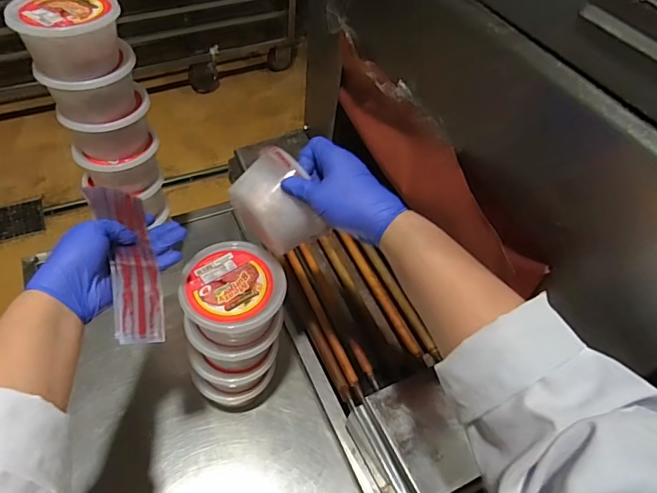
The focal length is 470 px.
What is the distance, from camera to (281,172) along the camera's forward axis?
0.479 meters

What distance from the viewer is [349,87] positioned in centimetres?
72.9

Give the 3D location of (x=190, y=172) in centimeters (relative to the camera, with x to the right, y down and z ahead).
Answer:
(-63.8, -34.1, 211.9)

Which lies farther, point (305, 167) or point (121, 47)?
point (121, 47)

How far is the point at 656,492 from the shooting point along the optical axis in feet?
0.883

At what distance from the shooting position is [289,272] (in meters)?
0.807

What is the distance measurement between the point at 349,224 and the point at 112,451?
47.2 centimetres

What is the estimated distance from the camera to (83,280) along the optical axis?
1.320 feet

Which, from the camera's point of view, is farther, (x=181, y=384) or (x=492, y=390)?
(x=181, y=384)

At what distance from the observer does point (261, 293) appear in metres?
0.520

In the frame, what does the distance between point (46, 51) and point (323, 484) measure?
2.083 feet

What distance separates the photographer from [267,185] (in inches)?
18.82

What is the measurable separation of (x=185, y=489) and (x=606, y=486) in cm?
51.9

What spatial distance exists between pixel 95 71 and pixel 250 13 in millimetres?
2053

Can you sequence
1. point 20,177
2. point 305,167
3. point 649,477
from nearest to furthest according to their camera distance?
point 649,477 < point 305,167 < point 20,177

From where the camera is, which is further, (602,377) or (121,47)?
(121,47)

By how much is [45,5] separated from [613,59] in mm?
570

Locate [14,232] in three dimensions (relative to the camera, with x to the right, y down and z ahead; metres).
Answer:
(-1.282, -0.059, 1.832)

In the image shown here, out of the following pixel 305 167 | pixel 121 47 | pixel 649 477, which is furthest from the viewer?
pixel 121 47

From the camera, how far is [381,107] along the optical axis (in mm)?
652

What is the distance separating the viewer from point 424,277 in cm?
40.3

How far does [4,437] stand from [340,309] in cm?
48.9

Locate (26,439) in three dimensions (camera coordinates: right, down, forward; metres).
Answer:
(-0.205, 0.131, 0.306)
